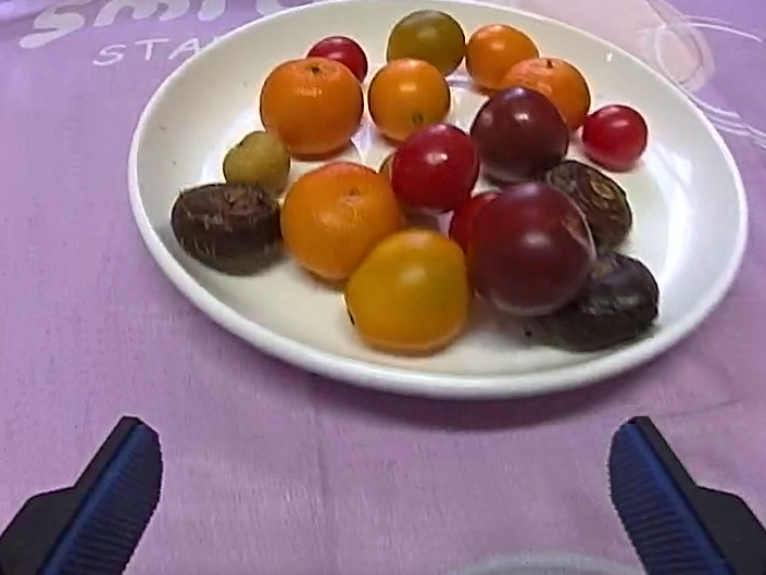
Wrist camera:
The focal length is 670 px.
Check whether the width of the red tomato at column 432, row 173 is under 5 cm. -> Yes
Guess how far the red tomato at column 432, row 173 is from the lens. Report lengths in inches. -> Roughly 9.1 in from the viewpoint.
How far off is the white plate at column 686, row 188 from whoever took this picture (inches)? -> About 10.9 in from the camera.
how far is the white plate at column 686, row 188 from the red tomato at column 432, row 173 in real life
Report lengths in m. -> approx 0.127 m
